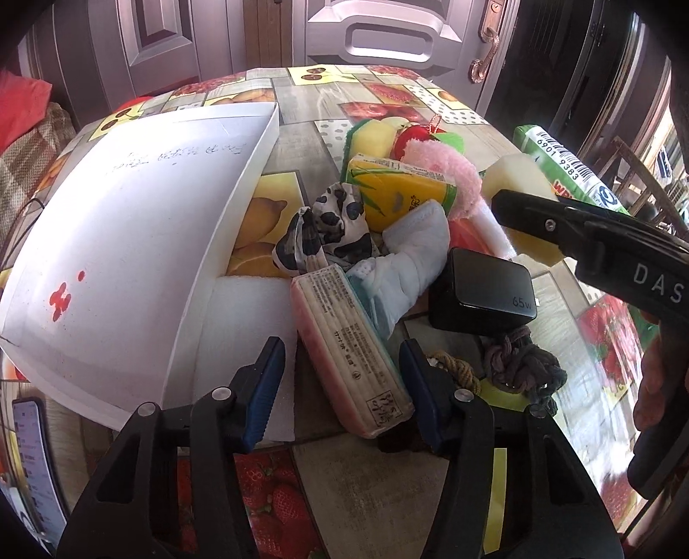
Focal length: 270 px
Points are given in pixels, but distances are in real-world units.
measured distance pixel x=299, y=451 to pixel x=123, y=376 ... 0.122 m
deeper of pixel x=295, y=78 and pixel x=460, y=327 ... Pixel x=295, y=78
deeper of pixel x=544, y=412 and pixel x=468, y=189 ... Pixel x=468, y=189
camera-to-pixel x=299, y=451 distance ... 0.117 m
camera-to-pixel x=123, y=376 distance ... 0.120 m
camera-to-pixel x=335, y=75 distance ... 0.391 m
